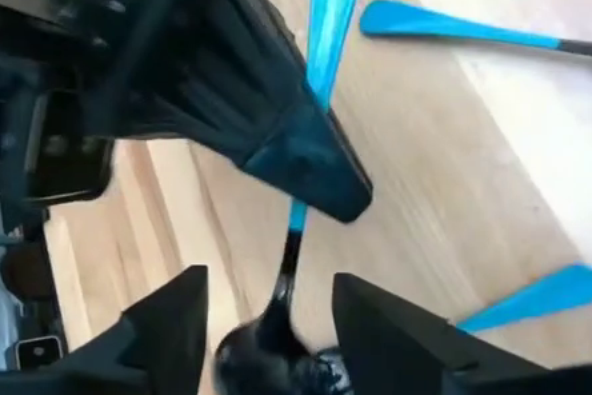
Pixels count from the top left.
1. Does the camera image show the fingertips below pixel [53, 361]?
No
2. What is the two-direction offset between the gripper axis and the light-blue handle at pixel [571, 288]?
Right by 14.5 cm, down by 5.0 cm
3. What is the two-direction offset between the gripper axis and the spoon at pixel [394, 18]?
Right by 8.4 cm, up by 7.1 cm
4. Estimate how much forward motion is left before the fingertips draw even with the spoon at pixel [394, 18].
~18.4 cm
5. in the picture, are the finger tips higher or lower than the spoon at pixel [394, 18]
Lower
